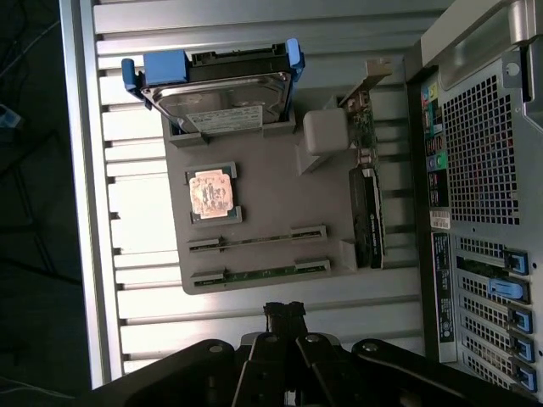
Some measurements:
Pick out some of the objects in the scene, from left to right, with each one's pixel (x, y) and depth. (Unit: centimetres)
- hard drive: [209, 93]; 22.6 cm
- CPU processor: [211, 191]; 34.9 cm
- gray plastic tray: [271, 193]; 36.2 cm

